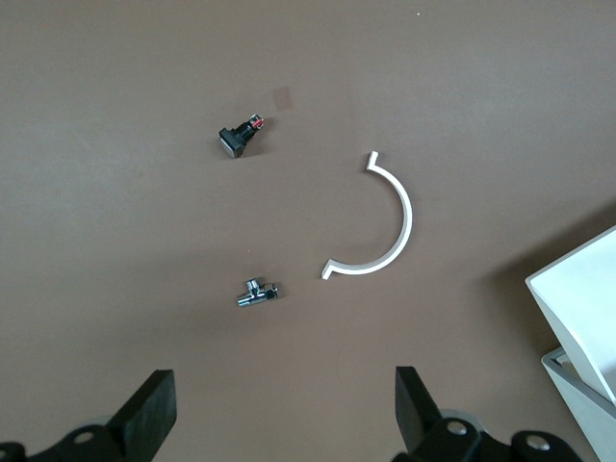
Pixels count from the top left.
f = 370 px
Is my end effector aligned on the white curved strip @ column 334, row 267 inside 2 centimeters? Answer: No
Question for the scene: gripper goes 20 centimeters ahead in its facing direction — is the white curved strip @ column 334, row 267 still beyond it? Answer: Yes
